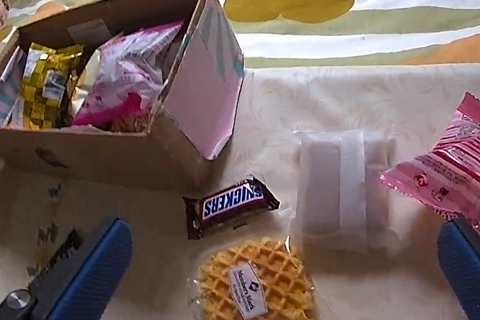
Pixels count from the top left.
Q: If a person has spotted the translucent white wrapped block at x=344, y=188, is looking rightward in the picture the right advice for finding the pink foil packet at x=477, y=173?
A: yes
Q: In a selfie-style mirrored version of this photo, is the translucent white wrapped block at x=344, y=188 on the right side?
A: no
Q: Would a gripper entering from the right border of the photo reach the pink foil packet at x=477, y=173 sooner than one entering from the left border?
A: yes
